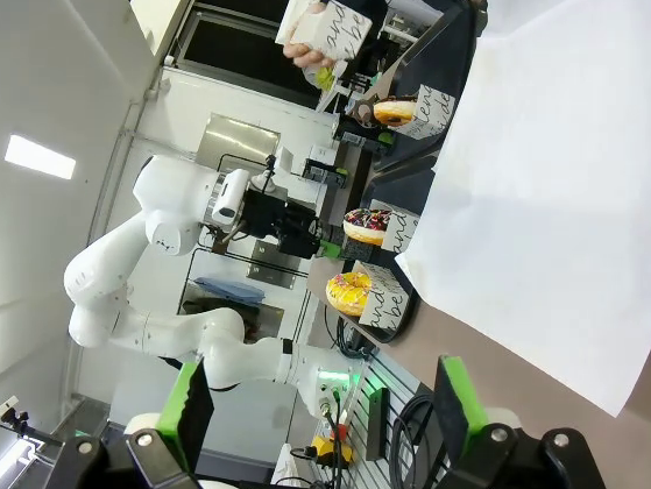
**Estimate the camera's range to the point at (x=430, y=222).**
I'd estimate 17.5 in.

**what depth is the point at (x=536, y=7) at**
The point at (x=536, y=7) sits about 13.6 in away.

**The point at (x=250, y=459) — depth?**
About 166.3 in.

**For the log: distance between the point at (x=536, y=7) and the point at (x=177, y=147)?**
About 174.8 in apart.

**How far apart are the point at (x=628, y=28) and the point at (x=430, y=222) in real space, point to point?**
They're about 11.1 in apart.

